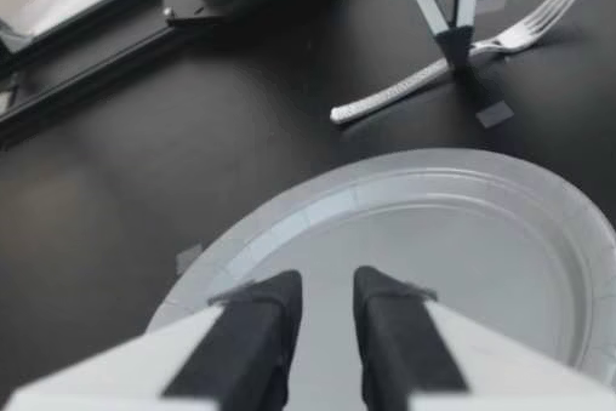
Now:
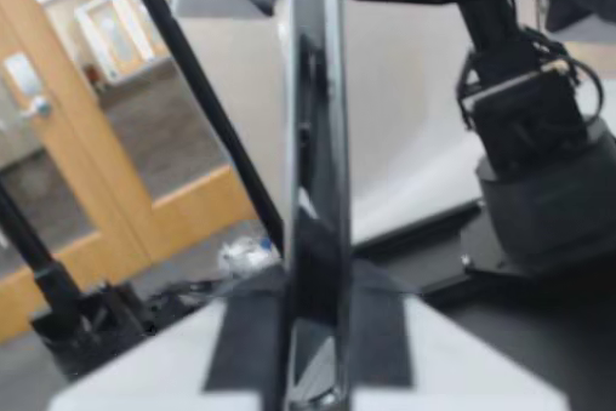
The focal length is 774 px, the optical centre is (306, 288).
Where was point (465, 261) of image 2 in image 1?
[166, 13]
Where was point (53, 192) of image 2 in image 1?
out of view
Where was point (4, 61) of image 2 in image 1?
out of view
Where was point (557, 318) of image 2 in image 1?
[252, 49]
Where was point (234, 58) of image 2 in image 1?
out of view
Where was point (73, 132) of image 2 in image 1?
out of view
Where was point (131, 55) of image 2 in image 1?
out of view
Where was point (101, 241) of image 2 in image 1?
out of view
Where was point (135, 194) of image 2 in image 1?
out of view
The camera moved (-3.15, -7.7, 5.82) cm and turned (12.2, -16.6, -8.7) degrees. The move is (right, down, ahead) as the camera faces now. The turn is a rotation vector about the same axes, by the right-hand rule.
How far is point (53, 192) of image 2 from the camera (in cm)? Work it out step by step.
In image 1: out of view, so can't triangulate
Depth ≈ 402.8 cm
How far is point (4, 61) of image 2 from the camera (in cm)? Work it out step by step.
In image 1: out of view, so can't triangulate
Depth ≈ 367.5 cm
